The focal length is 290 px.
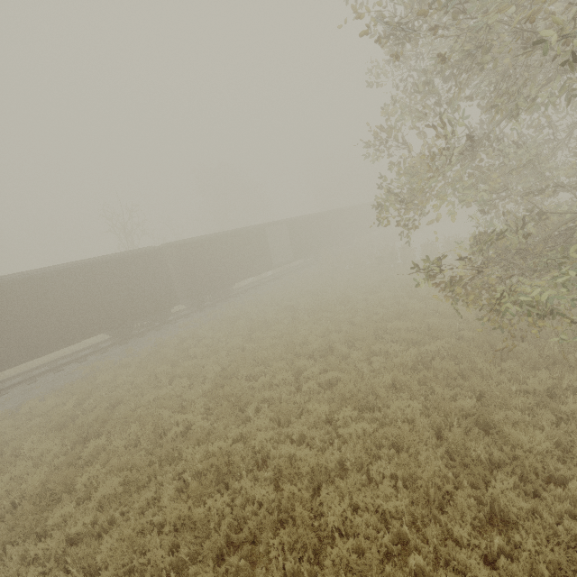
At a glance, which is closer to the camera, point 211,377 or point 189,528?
point 189,528

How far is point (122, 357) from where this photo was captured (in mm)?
15023

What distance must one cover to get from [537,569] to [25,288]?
18.0 metres

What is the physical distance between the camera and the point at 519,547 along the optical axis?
421 cm

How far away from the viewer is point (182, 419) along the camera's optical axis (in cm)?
855

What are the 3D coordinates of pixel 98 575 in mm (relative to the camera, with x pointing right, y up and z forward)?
(-3366, -5093, 5117)

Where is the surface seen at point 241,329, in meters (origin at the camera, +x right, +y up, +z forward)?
(-2.56, -2.22, 15.62)

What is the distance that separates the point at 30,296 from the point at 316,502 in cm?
1491

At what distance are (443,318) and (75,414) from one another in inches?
568

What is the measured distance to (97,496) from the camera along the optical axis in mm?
6184

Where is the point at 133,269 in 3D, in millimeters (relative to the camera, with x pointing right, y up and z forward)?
(-8726, 1094, 16281)

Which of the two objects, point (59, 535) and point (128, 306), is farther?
point (128, 306)

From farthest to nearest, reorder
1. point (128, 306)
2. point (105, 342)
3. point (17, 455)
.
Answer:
point (105, 342), point (128, 306), point (17, 455)

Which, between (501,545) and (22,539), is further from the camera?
(22,539)

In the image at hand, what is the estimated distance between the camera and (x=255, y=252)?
23.0 metres

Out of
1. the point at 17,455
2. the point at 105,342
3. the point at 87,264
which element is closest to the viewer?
the point at 17,455

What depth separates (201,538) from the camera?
5336 mm

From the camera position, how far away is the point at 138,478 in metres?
6.61

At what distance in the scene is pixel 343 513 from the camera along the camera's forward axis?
195 inches

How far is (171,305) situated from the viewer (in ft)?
58.7

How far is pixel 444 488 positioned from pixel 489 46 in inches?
307

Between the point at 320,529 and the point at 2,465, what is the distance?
29.0ft
